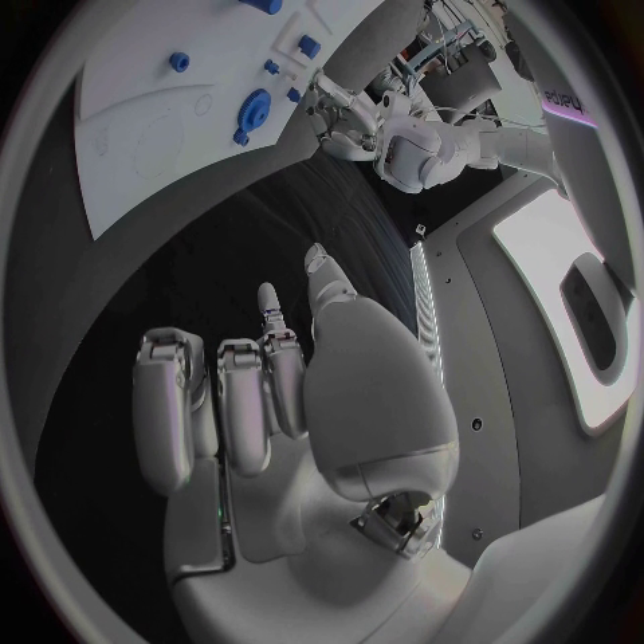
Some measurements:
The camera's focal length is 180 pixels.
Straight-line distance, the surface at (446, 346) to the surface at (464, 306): 0.4 meters.
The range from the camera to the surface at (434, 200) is 2.2 meters.
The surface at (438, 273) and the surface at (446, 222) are 1.0 meters apart.
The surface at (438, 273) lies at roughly 2.0 meters from the camera.
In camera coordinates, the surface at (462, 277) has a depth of 1.6 meters.
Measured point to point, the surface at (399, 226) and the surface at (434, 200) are 0.7 meters apart.
